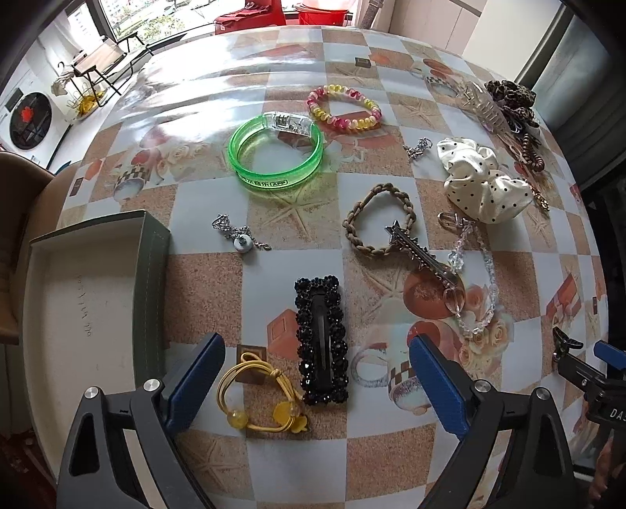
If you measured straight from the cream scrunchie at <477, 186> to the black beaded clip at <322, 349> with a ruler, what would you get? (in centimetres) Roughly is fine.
16 cm
